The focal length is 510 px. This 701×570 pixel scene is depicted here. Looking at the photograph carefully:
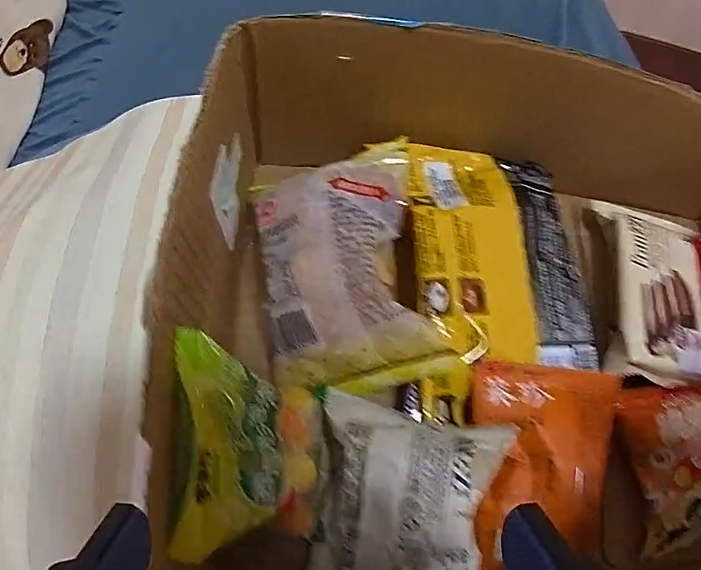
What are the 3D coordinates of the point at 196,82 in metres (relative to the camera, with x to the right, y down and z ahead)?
(-0.257, -0.358, 0.814)

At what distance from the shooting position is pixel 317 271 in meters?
0.213

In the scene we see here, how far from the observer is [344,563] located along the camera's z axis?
0.194 meters

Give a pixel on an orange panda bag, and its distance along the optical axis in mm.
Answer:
[688, 460], 201 mm

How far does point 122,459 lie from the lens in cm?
22.1

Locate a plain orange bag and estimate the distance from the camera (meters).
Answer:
[538,443], 0.207 meters

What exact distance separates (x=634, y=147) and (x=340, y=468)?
0.249 m

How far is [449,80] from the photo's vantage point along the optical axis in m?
0.243

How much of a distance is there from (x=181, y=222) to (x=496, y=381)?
147 millimetres

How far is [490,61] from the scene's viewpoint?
0.761 ft

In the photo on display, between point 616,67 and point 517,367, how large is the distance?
0.544 feet

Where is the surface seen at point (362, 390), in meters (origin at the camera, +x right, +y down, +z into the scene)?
(0.005, 0.047, 0.225)

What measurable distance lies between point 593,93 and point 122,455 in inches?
11.99

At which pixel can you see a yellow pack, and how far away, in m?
(471, 235), 0.242 m

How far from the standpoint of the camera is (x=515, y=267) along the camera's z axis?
24.0cm

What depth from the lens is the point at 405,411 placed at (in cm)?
21.7

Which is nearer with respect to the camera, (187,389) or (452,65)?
(187,389)

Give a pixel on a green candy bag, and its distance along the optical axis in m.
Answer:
(221, 460), 0.157 m

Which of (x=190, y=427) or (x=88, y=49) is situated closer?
(x=190, y=427)

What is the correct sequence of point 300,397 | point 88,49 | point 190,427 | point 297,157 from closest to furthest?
point 190,427
point 300,397
point 297,157
point 88,49

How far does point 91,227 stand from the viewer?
276 mm

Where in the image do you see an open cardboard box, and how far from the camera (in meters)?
(638, 110), 0.247 meters

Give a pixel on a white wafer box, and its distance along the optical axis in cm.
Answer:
(654, 293), 25.4 cm
